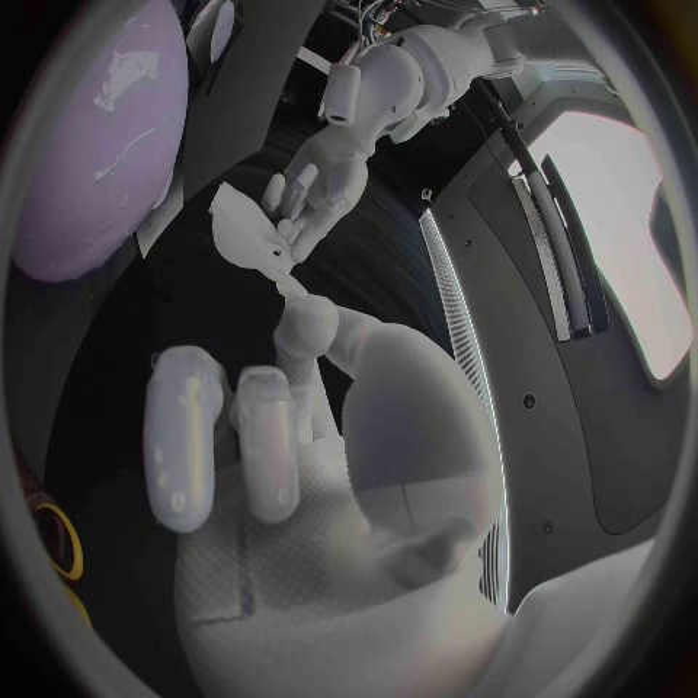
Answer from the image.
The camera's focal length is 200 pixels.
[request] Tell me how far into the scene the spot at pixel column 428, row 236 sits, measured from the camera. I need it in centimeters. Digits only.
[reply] 223.8
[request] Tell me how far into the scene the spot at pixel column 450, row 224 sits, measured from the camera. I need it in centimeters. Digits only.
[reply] 200.8
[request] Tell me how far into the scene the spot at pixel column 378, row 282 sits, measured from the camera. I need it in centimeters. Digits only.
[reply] 116.6
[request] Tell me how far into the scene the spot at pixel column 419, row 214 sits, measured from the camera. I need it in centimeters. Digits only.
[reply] 253.1
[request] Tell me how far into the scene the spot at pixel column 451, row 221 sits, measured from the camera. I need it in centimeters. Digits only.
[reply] 199.4
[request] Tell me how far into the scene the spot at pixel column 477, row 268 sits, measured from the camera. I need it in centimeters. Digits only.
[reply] 153.3
